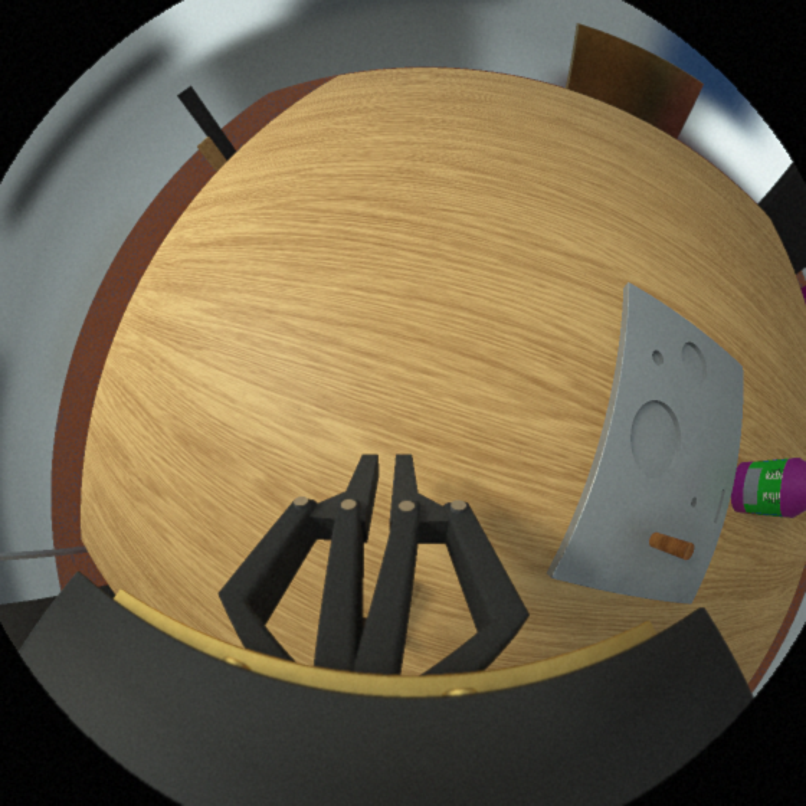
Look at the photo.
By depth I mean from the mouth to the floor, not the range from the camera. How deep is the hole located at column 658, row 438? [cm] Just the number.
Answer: 0.5
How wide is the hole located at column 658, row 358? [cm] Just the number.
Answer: 1.1
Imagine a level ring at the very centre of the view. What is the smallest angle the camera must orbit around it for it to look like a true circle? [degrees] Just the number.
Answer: 13
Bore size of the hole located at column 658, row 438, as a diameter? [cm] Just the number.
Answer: 5.0
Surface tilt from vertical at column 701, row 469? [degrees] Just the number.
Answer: 90
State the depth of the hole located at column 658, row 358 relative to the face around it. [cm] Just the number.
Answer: 0.5
